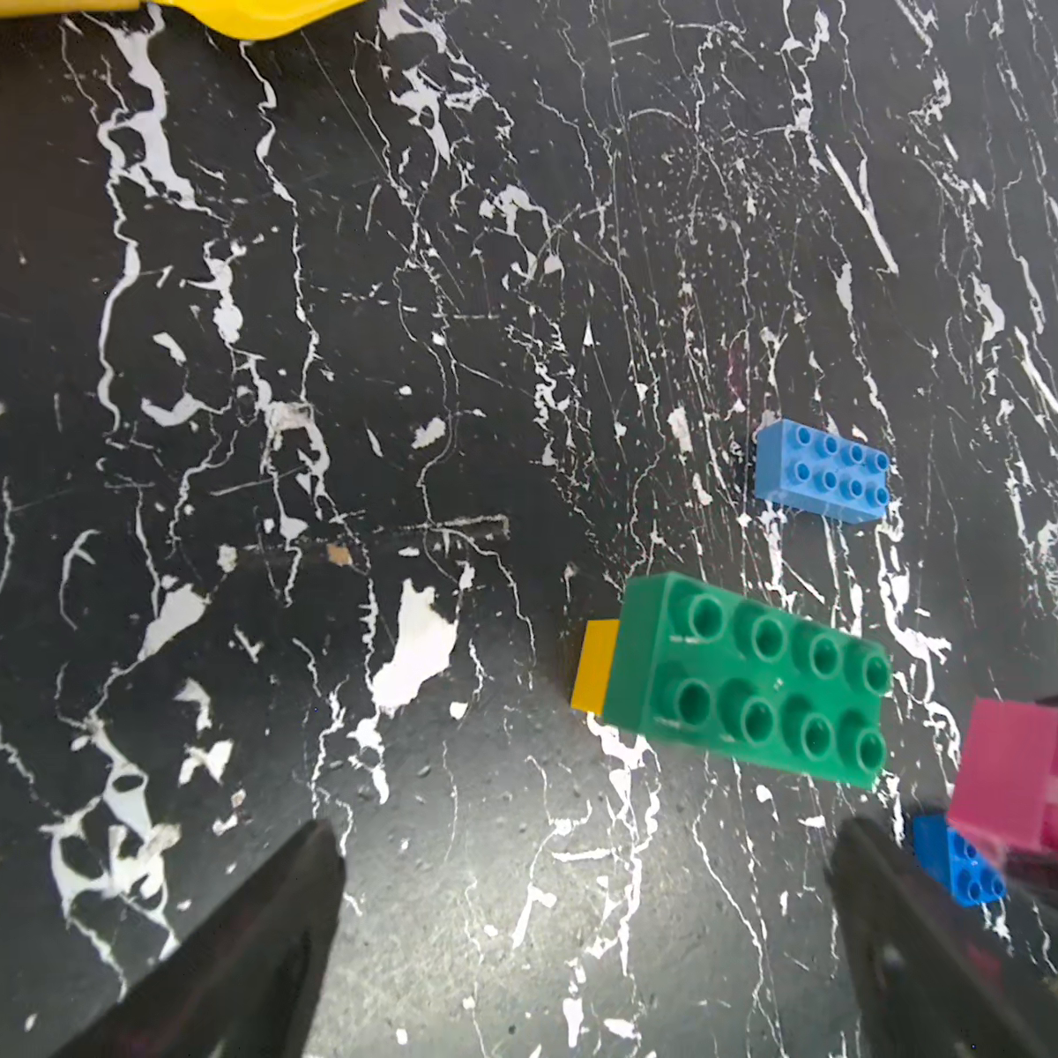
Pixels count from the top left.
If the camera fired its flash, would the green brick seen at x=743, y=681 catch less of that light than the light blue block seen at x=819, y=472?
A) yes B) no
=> B)
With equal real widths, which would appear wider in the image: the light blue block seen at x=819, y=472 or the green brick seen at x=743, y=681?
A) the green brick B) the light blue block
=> A)
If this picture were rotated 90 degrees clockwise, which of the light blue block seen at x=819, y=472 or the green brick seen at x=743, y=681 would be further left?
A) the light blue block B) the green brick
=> B)
